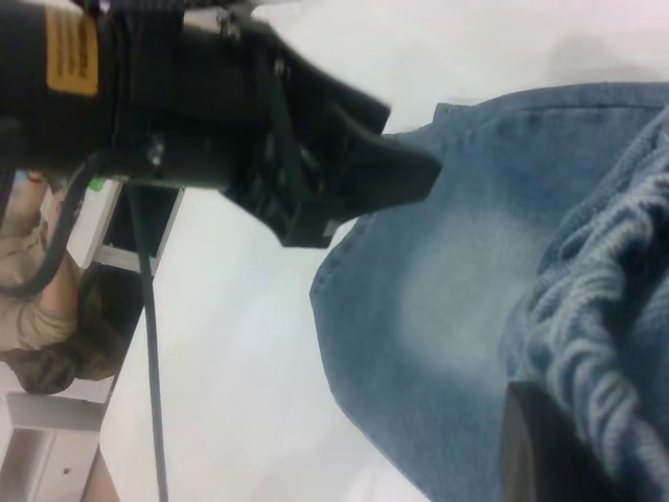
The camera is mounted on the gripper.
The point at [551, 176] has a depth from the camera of 13.2 inches.
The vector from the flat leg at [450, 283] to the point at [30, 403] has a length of 130.2 inches.
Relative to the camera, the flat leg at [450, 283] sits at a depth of 14.7 inches.
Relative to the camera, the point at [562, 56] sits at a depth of 16.6 inches.
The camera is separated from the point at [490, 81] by 18.4 inches.
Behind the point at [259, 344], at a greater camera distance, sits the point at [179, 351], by 5.1 inches.
